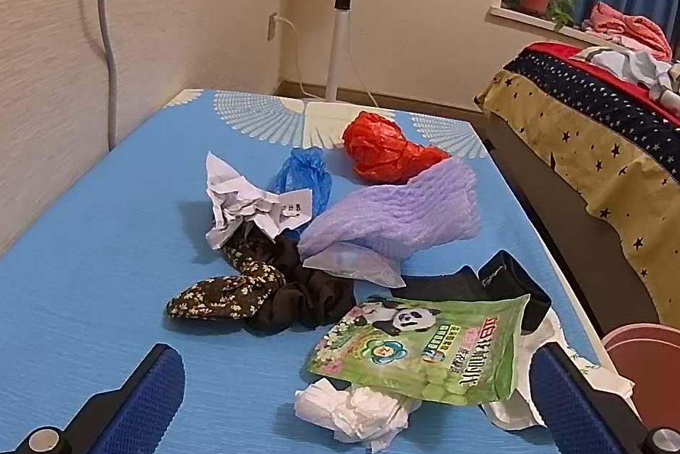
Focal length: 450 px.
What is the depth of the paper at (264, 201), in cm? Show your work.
True span ≈ 8.5 cm
Edges: (211, 201), (311, 201)
Apparent span = 311 - 211 = 100 px
Distance = focal length · true span / apparent span = 450 · 8.5 / 100 = 38.2 cm
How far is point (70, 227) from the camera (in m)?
0.319
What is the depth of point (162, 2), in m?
0.494
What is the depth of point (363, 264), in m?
0.302
